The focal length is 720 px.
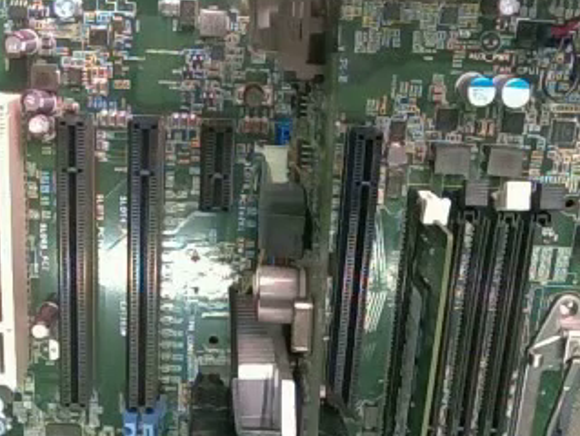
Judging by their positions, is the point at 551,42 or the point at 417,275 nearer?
the point at 551,42

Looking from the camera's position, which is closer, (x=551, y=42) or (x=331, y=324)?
(x=551, y=42)

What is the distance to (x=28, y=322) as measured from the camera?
0.214 m

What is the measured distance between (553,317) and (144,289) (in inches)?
4.88

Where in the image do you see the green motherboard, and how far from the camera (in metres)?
(193,195), 0.208 metres

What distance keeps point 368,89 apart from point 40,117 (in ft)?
0.298

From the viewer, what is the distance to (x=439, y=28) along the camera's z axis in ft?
0.653

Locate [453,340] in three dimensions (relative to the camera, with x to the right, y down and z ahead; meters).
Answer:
(0.049, 0.037, 0.224)

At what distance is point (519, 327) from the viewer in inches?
8.81

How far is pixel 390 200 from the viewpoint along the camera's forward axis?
0.212m

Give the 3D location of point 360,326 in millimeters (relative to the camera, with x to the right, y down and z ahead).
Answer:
(21, 32, 219)

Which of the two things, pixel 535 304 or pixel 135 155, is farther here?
pixel 535 304

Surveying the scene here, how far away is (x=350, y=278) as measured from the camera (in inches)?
8.37

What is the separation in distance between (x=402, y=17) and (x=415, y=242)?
6.4 cm

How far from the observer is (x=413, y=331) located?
21.6 centimetres

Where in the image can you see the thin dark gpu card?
(264, 340)

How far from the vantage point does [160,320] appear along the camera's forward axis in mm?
219

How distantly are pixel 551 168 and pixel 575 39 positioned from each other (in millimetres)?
37

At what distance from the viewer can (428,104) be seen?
0.205 metres
